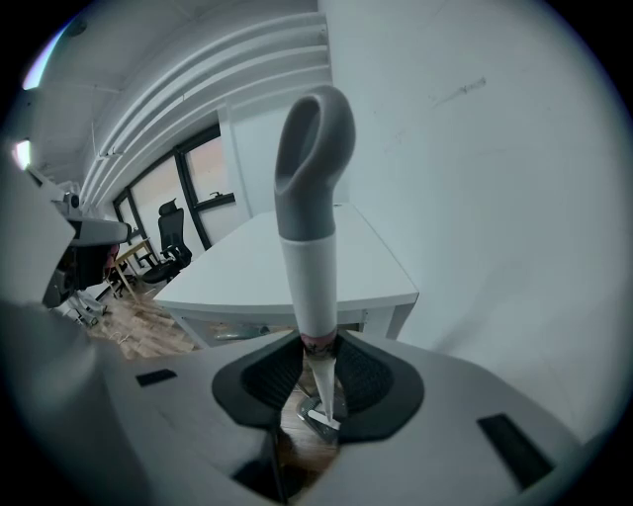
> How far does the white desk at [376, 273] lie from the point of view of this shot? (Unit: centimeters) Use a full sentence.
From the viewpoint of this photo, the white desk at [376, 273] is 25.7 cm away.
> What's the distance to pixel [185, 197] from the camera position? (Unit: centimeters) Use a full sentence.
The range from the camera to pixel [185, 197] is 156.2 cm.
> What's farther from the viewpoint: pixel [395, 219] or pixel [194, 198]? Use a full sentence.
From the camera's viewpoint, the farther of pixel [395, 219] and pixel [194, 198] is pixel [194, 198].
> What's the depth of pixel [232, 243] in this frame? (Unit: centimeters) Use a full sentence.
Pixel [232, 243] sits 51.7 cm from the camera.
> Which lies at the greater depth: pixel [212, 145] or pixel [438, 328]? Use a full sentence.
Of pixel [212, 145] and pixel [438, 328], the one farther from the camera is pixel [212, 145].
